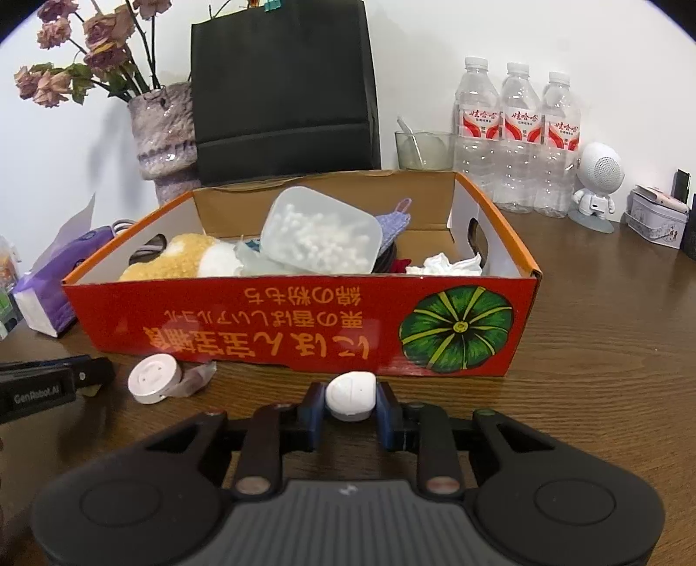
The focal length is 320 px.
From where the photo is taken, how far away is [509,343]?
0.162 metres

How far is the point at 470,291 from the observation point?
0.475 ft

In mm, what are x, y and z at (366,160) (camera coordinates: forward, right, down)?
(368, 21, -189)

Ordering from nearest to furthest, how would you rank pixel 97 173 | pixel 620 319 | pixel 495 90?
pixel 620 319
pixel 495 90
pixel 97 173

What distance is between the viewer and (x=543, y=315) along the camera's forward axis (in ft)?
0.744

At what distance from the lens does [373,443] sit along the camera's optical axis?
0.155 metres

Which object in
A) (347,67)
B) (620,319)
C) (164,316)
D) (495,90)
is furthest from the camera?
(495,90)

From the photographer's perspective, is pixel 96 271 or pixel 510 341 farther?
pixel 96 271

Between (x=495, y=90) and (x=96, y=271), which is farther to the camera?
(x=495, y=90)

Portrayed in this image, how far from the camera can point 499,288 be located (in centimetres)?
14.2

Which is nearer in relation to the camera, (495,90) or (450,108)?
(495,90)

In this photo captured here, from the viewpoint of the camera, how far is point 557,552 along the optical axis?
0.032 metres

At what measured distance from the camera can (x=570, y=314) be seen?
0.225 m

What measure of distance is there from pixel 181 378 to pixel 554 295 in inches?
12.22

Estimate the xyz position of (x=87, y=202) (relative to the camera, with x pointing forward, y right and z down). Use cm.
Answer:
(63.3, -72.3, -30.8)

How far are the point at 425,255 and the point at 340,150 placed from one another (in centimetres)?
17.7

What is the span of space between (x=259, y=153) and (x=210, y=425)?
1.346 feet

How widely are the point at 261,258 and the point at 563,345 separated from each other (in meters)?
0.215

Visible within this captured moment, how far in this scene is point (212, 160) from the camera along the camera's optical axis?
0.403 meters

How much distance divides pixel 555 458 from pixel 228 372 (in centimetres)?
19.2

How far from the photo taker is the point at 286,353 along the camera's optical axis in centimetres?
18.7

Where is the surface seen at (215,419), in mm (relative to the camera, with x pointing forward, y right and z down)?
(83, -38, 30)

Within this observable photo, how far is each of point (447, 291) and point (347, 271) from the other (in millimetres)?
60
